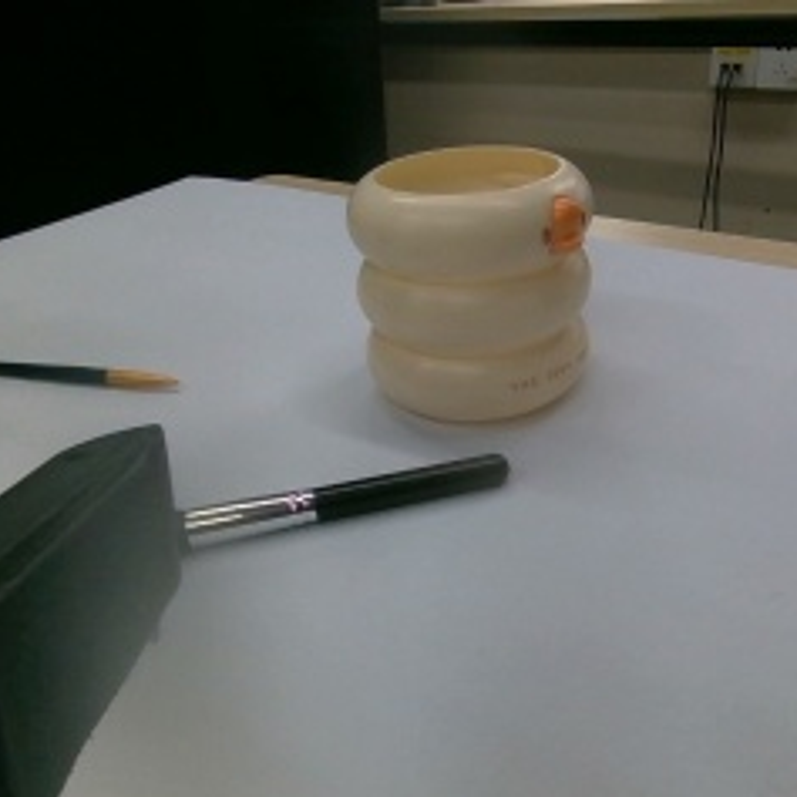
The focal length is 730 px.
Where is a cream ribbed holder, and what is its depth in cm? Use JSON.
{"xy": [469, 213], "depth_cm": 27.2}
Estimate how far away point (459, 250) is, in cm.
27.4
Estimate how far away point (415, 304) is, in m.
0.295
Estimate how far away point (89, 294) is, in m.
0.482
